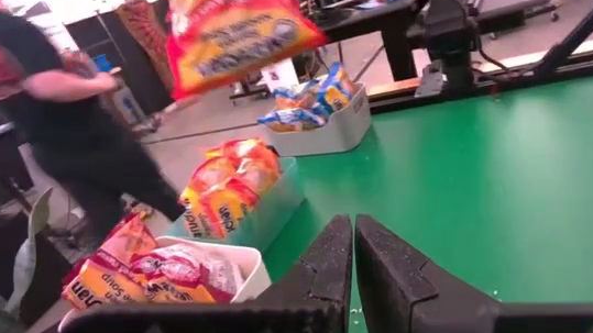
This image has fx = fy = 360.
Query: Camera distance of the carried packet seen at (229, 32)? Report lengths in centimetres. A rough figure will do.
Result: 28 centimetres
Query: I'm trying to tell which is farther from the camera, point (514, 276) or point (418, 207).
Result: point (418, 207)
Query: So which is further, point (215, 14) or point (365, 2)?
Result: point (365, 2)
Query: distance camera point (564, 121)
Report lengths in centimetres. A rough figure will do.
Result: 47 centimetres
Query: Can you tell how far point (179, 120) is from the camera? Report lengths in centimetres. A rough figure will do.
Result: 526 centimetres
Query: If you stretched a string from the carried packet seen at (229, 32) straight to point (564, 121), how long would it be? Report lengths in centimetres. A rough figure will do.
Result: 47 centimetres
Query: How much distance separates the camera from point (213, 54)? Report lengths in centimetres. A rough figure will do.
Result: 28 centimetres
